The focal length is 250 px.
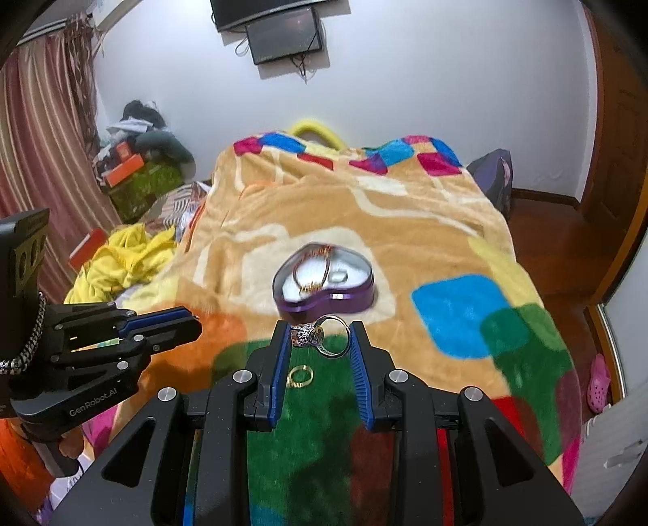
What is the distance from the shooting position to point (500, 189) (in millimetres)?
1024

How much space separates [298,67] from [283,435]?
1558mm

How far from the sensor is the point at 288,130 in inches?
54.00

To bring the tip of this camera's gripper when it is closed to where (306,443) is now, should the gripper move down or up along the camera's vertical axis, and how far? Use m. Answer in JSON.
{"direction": "down", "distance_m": 0.091}

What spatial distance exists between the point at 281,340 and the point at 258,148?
676 mm

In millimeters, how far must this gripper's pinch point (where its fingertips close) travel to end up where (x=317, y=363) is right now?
86

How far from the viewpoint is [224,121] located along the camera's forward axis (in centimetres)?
136.9

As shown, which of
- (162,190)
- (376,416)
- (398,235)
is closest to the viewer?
(376,416)

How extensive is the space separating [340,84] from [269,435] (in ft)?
4.952

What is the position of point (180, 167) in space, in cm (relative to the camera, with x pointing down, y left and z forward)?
(-78.6, 106.3, 164.5)

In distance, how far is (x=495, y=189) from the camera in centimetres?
103.6

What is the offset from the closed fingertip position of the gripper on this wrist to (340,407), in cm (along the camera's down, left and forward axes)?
(6.9, -1.7, 3.8)

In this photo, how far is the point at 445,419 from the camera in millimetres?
62

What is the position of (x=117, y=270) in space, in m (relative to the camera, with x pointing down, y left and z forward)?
(0.009, 0.559, 0.544)

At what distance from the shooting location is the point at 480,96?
94.8 cm

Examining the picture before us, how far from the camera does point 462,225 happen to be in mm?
376

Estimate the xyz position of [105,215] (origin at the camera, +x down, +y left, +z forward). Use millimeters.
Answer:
(-389, 1566, 1337)

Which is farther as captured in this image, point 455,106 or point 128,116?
point 128,116

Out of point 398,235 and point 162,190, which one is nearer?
point 398,235

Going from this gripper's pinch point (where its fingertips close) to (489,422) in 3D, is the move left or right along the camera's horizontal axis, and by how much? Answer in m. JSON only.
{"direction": "right", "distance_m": 0.051}

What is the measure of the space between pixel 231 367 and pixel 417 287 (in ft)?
0.661

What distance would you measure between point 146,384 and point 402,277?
0.286m

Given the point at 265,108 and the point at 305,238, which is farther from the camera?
the point at 265,108

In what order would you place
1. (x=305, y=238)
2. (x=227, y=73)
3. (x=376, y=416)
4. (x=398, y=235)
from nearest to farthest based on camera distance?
(x=376, y=416)
(x=398, y=235)
(x=305, y=238)
(x=227, y=73)

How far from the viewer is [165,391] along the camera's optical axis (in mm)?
65

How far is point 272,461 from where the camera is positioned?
140mm

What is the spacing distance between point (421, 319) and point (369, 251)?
118 mm
